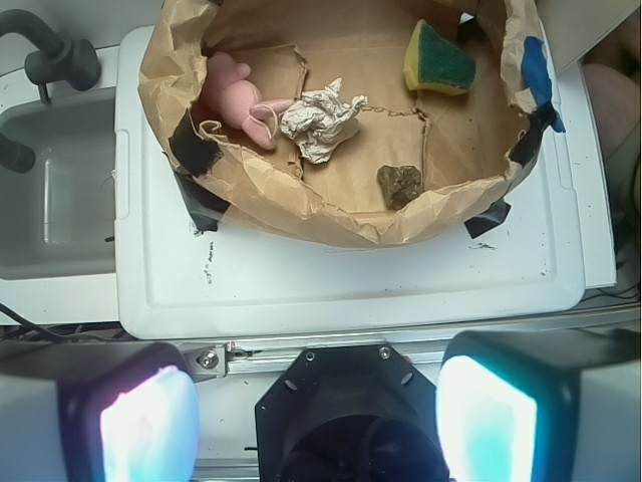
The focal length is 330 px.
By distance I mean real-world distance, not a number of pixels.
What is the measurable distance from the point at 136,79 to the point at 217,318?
0.243 m

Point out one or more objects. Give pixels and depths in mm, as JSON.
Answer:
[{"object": "grey sink", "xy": [56, 196], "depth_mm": 390}, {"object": "green sponge", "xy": [438, 58], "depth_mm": 254}]

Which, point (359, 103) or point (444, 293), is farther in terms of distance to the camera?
point (444, 293)

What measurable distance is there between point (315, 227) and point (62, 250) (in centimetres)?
36.7

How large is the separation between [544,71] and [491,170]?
11.0cm

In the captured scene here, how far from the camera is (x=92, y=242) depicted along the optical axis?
0.382 meters

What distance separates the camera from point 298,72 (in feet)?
0.975

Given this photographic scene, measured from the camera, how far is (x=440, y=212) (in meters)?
0.165

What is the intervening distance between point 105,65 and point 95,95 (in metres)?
0.034

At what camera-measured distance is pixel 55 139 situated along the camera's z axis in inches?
14.97

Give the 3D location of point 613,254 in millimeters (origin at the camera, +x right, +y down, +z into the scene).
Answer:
(291, 8, 285)

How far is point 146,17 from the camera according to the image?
0.313 m

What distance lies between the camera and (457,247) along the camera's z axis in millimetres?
287

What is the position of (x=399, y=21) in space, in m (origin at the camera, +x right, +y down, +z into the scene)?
(0.089, -0.210, 0.298)

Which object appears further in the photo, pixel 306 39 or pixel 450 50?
pixel 306 39

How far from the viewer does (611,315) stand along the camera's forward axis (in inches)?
11.35

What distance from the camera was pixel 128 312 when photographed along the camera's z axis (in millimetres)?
292
